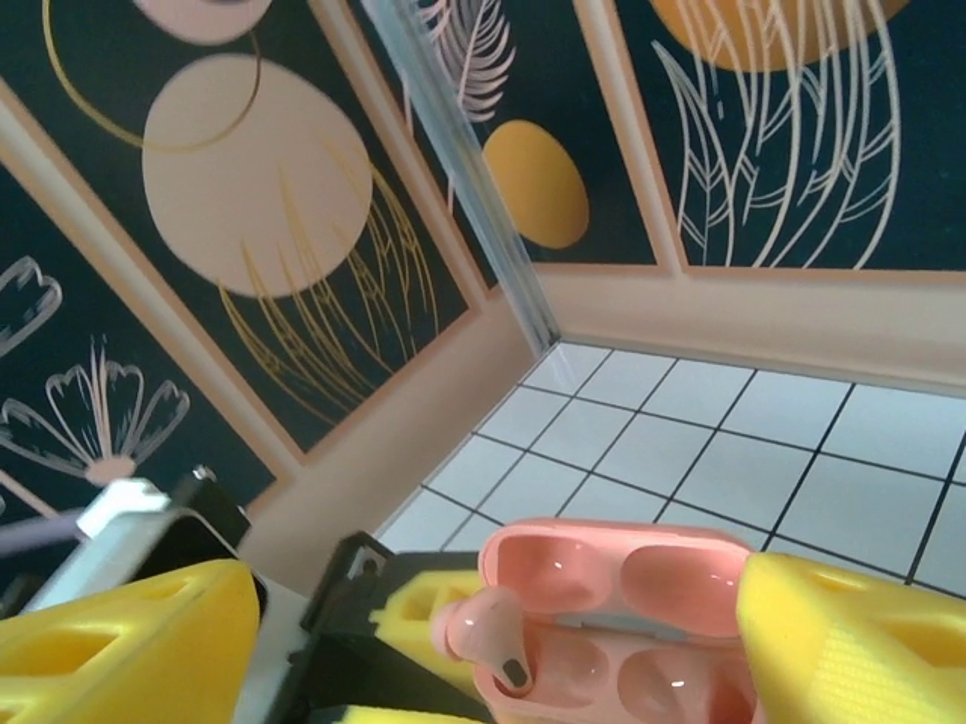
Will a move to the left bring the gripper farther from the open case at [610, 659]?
Yes.
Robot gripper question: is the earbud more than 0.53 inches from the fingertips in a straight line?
Yes.
